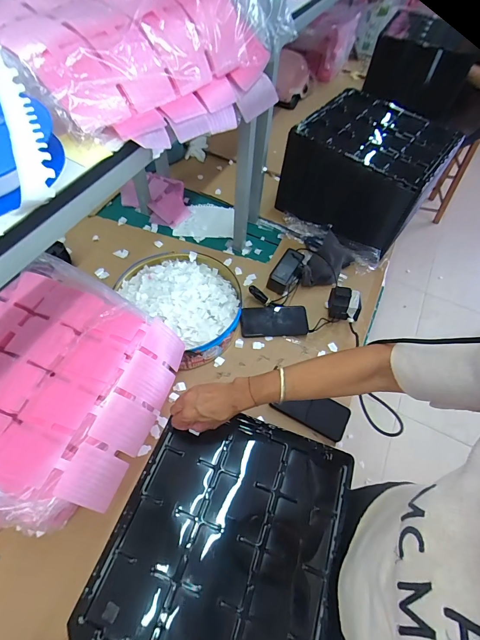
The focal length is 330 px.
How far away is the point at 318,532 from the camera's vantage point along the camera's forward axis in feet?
2.584

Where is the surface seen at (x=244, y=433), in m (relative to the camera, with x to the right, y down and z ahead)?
(0.008, 0.212, 0.616)

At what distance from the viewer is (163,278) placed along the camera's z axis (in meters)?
0.816

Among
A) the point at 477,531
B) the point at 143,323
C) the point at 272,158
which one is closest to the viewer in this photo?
the point at 477,531

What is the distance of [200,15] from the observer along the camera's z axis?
474mm

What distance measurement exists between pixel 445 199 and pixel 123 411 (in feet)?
7.244

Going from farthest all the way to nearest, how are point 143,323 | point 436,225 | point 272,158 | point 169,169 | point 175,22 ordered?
point 436,225 > point 272,158 > point 169,169 > point 143,323 > point 175,22

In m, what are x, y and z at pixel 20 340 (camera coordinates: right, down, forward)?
(-0.376, 0.035, 0.566)

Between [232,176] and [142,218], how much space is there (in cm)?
37.6

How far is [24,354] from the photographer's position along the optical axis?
55.1 centimetres

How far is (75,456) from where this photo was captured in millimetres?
465

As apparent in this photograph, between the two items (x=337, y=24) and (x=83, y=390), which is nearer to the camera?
(x=83, y=390)

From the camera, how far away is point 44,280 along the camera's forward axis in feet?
2.088

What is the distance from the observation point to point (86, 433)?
48.6cm

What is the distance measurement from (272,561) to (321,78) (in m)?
1.989

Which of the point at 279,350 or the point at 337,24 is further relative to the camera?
the point at 337,24

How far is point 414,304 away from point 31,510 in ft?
6.229

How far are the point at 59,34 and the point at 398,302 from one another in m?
1.810

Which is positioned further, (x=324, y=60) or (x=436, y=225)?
(x=436, y=225)

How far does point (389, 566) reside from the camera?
0.365 metres

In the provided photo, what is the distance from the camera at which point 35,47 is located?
38.8 centimetres

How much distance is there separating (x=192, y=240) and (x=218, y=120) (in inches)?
19.17

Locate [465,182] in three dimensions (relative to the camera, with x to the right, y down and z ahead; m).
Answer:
(1.267, -0.773, 1.859)
